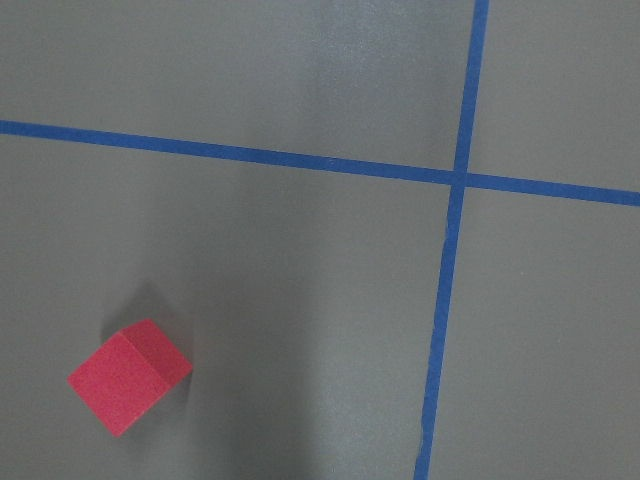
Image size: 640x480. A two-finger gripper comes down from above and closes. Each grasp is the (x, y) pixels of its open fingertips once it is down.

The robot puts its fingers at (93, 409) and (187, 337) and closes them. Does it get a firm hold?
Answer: Yes

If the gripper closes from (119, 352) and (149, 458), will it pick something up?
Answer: No

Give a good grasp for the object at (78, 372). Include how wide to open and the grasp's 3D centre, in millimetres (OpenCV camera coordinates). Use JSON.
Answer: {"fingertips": [[98, 338], [183, 397]], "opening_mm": 73, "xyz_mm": [-127, 91, 325]}

